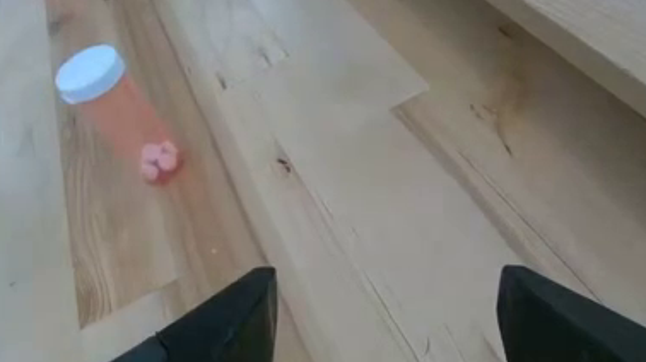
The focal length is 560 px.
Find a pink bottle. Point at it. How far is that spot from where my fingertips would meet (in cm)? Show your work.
Where the fingertips would meet: pixel (394, 287), depth ≈ 10.9 cm
Pink bottle: pixel (96, 87), depth ≈ 21.6 cm
Ahead = object depth - fingertip depth = 21.6 - 10.9 = 10.7 cm
Right of the fingertips ≈ -10.6 cm
Down from the fingertips ≈ -6.0 cm
Straight-line distance = sqrt(ahead^2 + right^2 + down^2) = sqrt(10.7^2 + (-10.6)^2 + (-6.0)^2) = 16.2 cm
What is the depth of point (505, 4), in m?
0.207
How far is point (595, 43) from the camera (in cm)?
17.4
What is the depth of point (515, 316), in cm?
9.7
